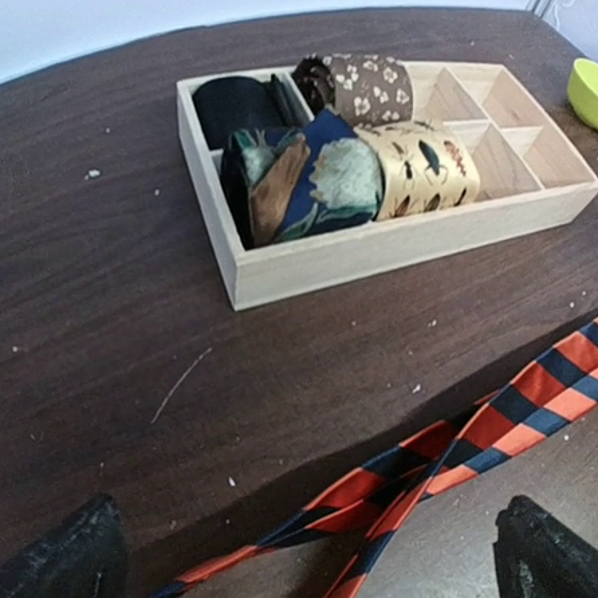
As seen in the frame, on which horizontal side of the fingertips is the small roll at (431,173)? right
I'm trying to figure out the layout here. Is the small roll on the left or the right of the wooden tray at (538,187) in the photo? left
